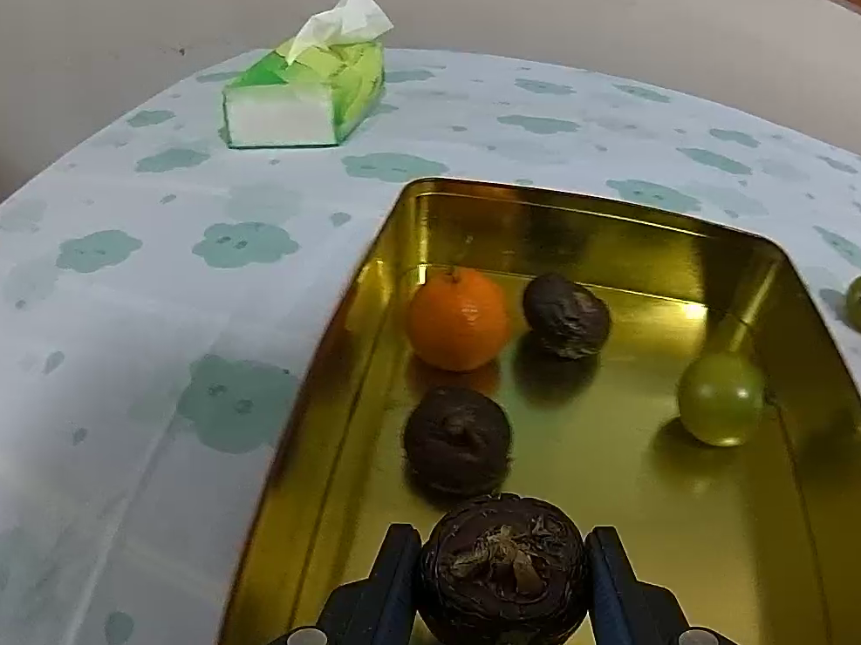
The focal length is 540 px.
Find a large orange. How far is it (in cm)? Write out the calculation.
Location: (455, 319)
Endpoints: (429, 363), (487, 277)
Apparent span = √((487 - 429)² + (363 - 277)²) = 104 px
Actual span ≈ 3.9 cm
Distance = focal length · actual span / apparent span = 540 · 3.9 / 104 = 20.2 cm
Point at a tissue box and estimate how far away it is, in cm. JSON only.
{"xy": [315, 98], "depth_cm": 31.9}
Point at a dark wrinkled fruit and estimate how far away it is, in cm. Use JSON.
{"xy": [504, 571], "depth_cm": 10.0}
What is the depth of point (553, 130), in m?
0.403
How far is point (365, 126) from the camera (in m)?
0.377
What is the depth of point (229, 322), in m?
0.218
